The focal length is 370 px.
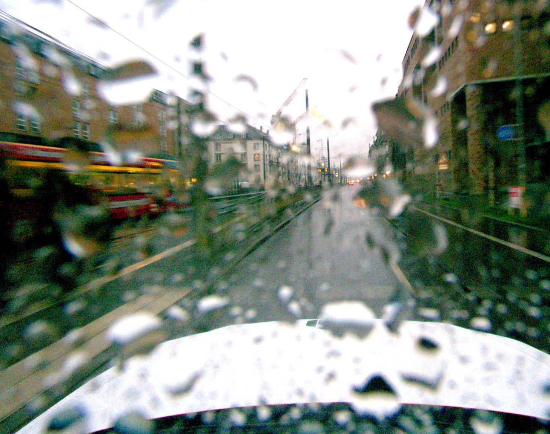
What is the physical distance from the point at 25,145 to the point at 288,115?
11.3m

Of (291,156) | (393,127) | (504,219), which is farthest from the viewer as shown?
(393,127)

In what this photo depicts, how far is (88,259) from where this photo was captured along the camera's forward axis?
5.47 m

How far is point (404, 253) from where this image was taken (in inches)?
302

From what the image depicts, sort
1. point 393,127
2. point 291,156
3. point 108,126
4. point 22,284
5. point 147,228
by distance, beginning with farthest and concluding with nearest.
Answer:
point 393,127
point 108,126
point 291,156
point 147,228
point 22,284

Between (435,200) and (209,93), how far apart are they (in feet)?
70.2

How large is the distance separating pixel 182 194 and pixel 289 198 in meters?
6.81

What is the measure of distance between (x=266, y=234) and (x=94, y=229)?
5846 millimetres

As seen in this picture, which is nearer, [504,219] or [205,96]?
[205,96]

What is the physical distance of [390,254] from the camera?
24.8ft

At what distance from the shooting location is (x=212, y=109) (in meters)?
7.74

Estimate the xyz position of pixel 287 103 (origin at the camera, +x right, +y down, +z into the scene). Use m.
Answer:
(0.75, -6.00, 19.18)

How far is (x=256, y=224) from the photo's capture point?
458 inches

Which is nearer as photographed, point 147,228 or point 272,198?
point 272,198

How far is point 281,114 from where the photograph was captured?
1933 centimetres

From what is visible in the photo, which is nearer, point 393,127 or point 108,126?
point 108,126

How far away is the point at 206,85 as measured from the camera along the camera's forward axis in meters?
7.64

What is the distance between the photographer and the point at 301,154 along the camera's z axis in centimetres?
1972

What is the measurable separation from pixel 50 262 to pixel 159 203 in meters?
13.1

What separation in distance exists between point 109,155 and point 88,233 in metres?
11.7

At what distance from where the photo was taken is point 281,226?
12.8m

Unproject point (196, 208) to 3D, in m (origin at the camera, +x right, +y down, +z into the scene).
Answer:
(-1.55, -0.21, 7.93)

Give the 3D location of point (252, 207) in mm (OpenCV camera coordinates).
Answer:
(-593, -329, 11289)
